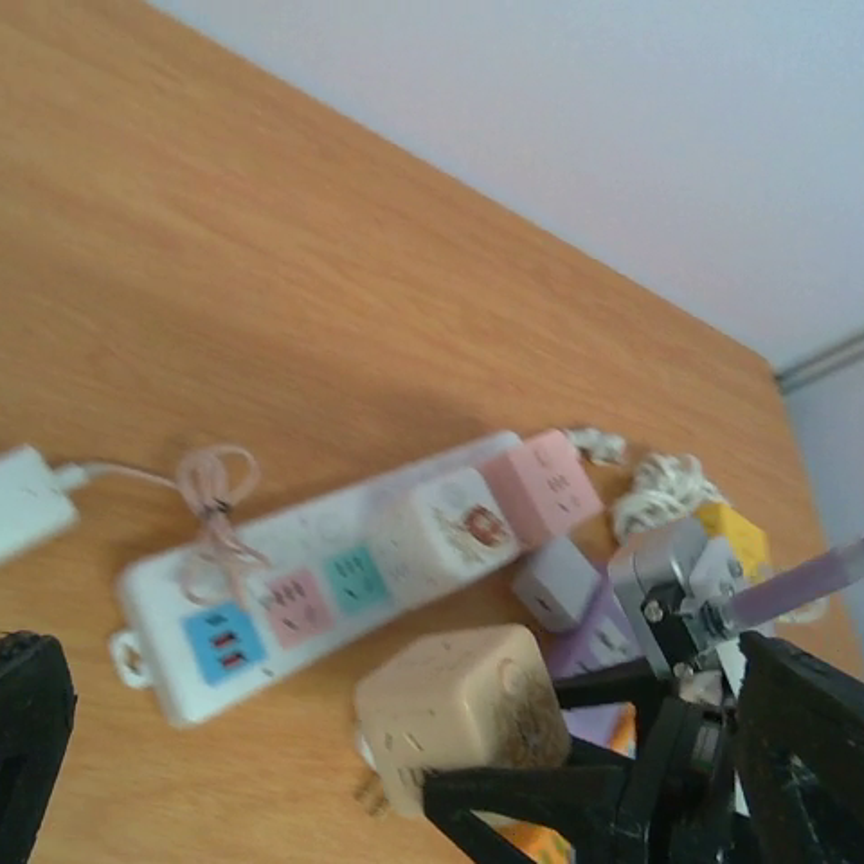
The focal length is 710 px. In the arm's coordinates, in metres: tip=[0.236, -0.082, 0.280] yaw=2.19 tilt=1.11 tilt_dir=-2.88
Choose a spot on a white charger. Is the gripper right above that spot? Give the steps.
White charger: pixel (4, 504)
Spot straight below the gripper: (20, 787)
Offset right in the picture ≈ -0.040 m
Offset up in the picture ≈ 0.109 m
Picture right, in the arm's axes = (cos(yaw), sin(yaw)) = (cos(2.19), sin(2.19)) = (-0.580, 0.814)
Picture up, in the arm's axes = (-sin(yaw), cos(yaw)) = (-0.814, -0.580)
Move = offset right × picture right + offset up × picture up = -0.040 × (-0.580, 0.814) + 0.109 × (-0.814, -0.580) = (-0.066, -0.096) m
Target = tip + move = (0.236, -0.082) + (-0.066, -0.096) = (0.170, -0.178) m
Length of the move = √((-0.066)² + (-0.096)²) = 0.116 m
Lined up (within 0.02 m)? 0.116 ≥ 0.02, so no
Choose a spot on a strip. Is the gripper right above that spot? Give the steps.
Strip: pixel (342, 575)
Spot straight below the gripper: (20, 787)
Offset right in the picture ≈ 0.131 m
Offset up in the picture ≈ 0.111 m
Picture right, in the arm's axes = (cos(yaw), sin(yaw)) = (cos(2.19), sin(2.19)) = (-0.580, 0.814)
Picture up, in the arm's axes = (-sin(yaw), cos(yaw)) = (-0.814, -0.580)
Move = offset right × picture right + offset up × picture up = 0.131 × (-0.580, 0.814) + 0.111 × (-0.814, -0.580) = (-0.166, 0.042) m
Target = tip + move = (0.236, -0.082) + (-0.166, 0.042) = (0.070, -0.040) m
Length of the move = √((-0.166)² + 0.042²) = 0.171 m
Lined up (within 0.02 m)? 0.171 ≥ 0.02, so no
